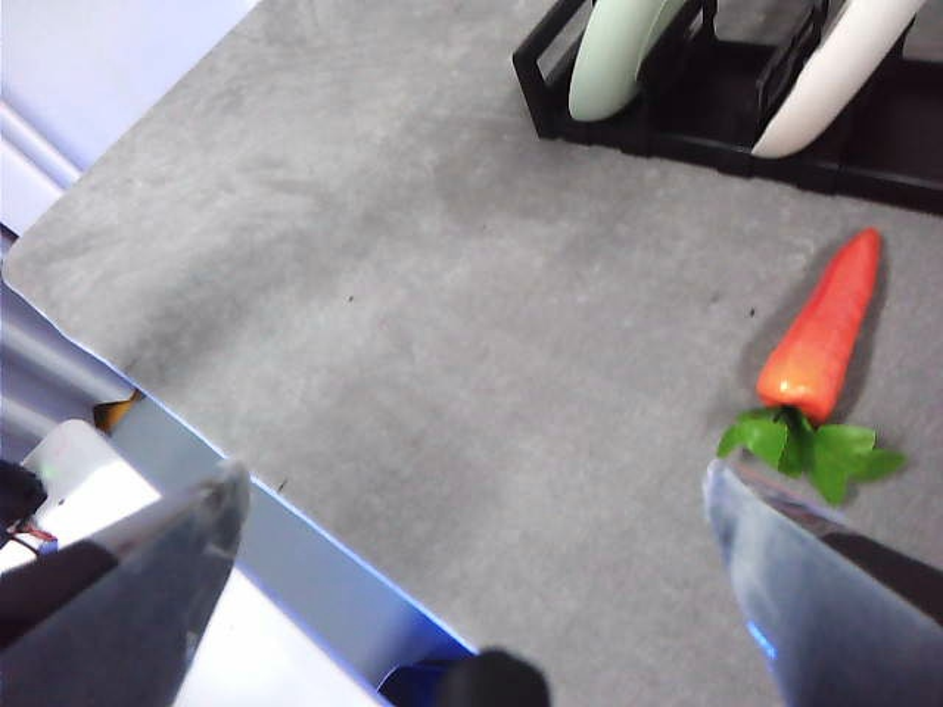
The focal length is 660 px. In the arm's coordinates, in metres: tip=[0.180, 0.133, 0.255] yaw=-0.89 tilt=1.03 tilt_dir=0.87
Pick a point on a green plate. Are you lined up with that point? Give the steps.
Green plate: at (619, 44)
Where the gripper would land if it went straight down: (626, 692)
Gap right in the image ≈ 0.053 m
Gap up in the image ≈ 0.332 m
Image right, in the arm's axes = (cos(yaw), sin(yaw)) = (cos(-0.89), sin(-0.89)) = (0.629, -0.777)
Image up, in the arm's axes = (-sin(yaw), cos(yaw)) = (0.777, 0.629)
Move = gap right × image right + gap up × image up = 0.053 × (0.629, -0.777) + 0.332 × (0.777, 0.629) = (0.291, 0.168) m
New position = tip + move = (0.180, 0.133) + (0.291, 0.168) = (0.471, 0.301) m
Length of the move = √(0.291² + 0.168²) = 0.336 m
Lined up (within 0.02 m)? 0.336 ≥ 0.02, so no
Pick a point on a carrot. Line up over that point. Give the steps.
Carrot: at (821, 333)
Where the gripper would land if it went straight down: (626, 692)
Gap right in the image ≈ 0.128 m
Gap up in the image ≈ 0.159 m
Image right, in the arm's axes = (cos(yaw), sin(yaw)) = (cos(-0.89), sin(-0.89)) = (0.629, -0.777)
Image up, in the arm's axes = (-sin(yaw), cos(yaw)) = (0.777, 0.629)
Move = gap right × image right + gap up × image up = 0.128 × (0.629, -0.777) + 0.159 × (0.777, 0.629) = (0.204, 0.001) m
New position = tip + move = (0.180, 0.133) + (0.204, 0.001) = (0.384, 0.134) m
Length of the move = √(0.204² + 0.001²) = 0.204 m
Lined up before moving (within 0.02 m)? 0.204 ≥ 0.02, so no
